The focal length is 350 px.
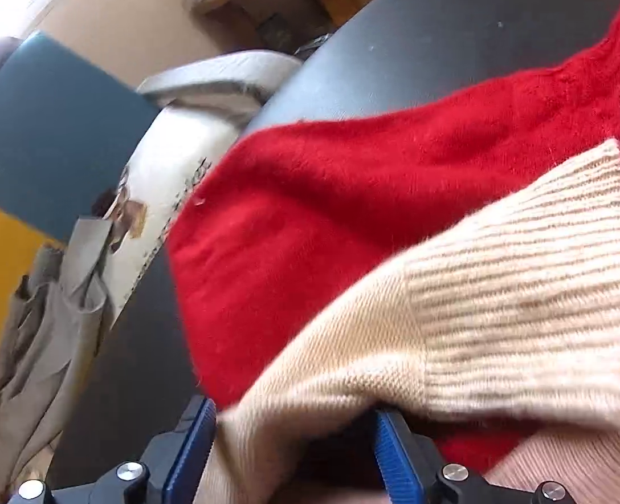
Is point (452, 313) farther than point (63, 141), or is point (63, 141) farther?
point (63, 141)

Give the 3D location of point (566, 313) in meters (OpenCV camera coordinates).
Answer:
(0.075, 0.014, 0.081)

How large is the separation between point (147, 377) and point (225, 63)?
1.436 feet

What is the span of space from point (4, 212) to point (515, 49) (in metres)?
0.885

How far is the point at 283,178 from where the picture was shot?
189mm

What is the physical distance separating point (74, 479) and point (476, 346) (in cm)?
36.1

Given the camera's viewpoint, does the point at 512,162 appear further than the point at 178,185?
No

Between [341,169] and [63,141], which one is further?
[63,141]

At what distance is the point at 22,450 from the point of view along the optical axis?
0.476m

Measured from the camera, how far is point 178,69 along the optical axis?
597 mm

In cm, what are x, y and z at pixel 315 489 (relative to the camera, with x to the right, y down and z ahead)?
(0.3, 8.9, 11.1)

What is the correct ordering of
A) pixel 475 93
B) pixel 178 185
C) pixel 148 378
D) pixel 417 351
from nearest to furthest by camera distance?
pixel 417 351
pixel 475 93
pixel 148 378
pixel 178 185

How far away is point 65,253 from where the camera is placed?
62.9cm

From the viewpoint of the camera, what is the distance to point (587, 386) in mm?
69

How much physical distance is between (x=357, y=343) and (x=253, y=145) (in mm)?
142

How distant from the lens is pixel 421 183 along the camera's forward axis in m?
0.150

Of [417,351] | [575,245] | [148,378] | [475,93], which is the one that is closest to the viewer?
[575,245]

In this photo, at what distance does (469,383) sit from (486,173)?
9.1cm

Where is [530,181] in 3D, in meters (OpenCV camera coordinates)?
(0.093, -0.034, 0.127)

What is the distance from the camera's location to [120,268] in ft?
1.694

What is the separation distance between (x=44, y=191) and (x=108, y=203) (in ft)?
0.691

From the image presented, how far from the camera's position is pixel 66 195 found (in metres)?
0.632

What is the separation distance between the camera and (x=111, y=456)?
0.211 metres
